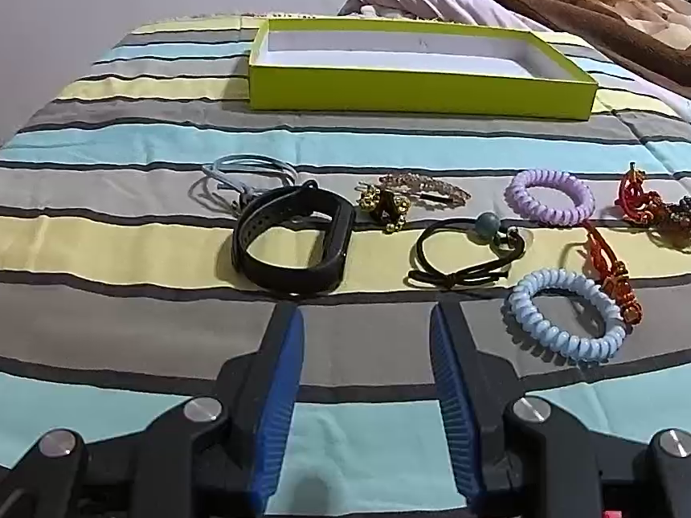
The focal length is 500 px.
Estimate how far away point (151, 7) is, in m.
1.231
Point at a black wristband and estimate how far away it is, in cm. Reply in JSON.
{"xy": [280, 205], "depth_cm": 24.5}
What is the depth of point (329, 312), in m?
0.200
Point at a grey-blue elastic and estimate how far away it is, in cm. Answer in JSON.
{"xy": [235, 162], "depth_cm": 29.1}
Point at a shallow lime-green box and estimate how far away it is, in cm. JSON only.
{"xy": [351, 79], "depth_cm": 34.7}
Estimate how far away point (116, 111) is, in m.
0.336
